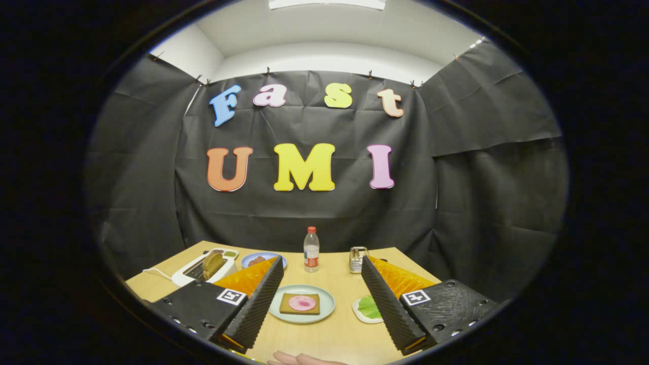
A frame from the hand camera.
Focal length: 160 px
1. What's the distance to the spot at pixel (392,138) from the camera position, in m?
0.965 m.
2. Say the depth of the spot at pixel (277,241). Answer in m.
0.897 m.
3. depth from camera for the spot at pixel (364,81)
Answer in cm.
96.3 cm.
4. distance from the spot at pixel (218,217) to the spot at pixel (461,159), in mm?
1545 mm.
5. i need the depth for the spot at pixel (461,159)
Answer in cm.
72.2 cm.
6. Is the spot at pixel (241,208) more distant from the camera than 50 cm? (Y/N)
Y.
